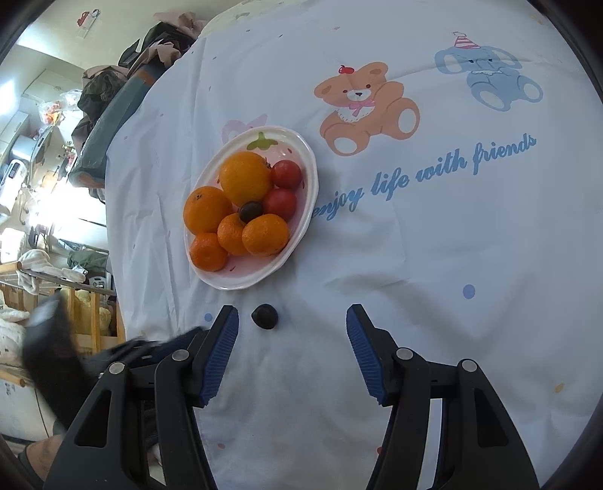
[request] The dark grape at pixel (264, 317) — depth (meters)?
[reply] Maybe 0.210 m.
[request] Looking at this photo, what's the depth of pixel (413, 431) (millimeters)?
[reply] I'd estimate 42 mm.
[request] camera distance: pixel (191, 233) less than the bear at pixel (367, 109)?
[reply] No.
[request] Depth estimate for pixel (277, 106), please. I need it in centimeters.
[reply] Estimated at 26.6 cm.
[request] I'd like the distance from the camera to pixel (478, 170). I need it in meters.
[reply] I'd estimate 0.132 m.
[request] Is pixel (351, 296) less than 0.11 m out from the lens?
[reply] No.
